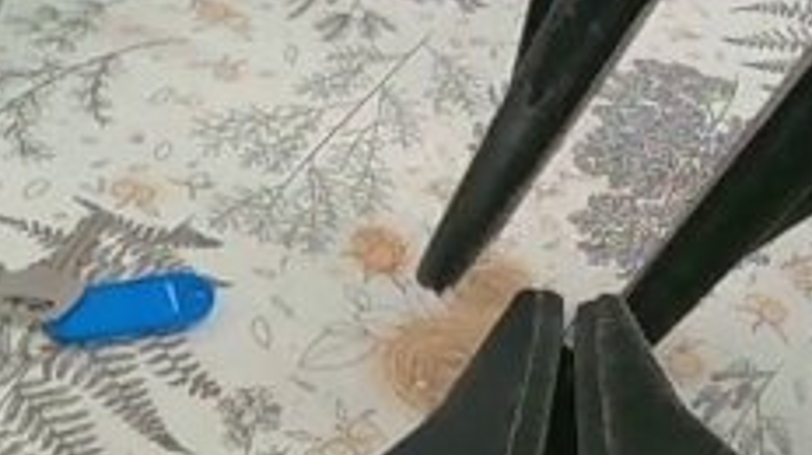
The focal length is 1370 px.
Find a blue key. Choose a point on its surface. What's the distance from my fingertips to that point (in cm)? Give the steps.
Where the fingertips would meet: pixel (561, 317), depth ≈ 14.9 cm
Blue key: pixel (162, 302), depth ≈ 39.5 cm
Ahead = object depth - fingertip depth = 39.5 - 14.9 = 24.6 cm
Right of the fingertips ≈ -12.2 cm
Down from the fingertips ≈ 2.7 cm
Straight-line distance = √(ahead² + right² + down²) = √(24.6² + (-12.2)² + 2.7²) = 27.6 cm
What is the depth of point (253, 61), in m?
0.513
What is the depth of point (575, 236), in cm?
47.8
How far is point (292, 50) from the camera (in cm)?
52.6
